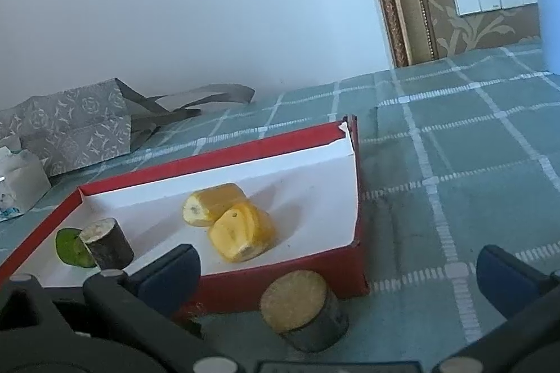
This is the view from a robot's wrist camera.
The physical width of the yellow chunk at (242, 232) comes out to 4.4 centimeters.
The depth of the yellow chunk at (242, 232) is 27.8 centimeters.
